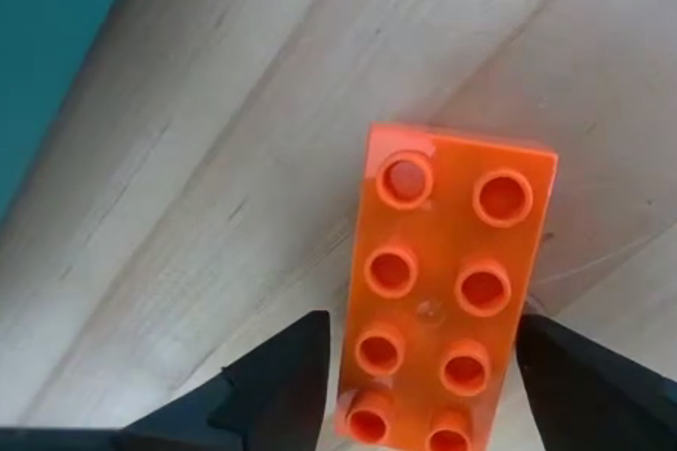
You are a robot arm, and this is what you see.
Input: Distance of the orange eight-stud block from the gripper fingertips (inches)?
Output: 1 inch.
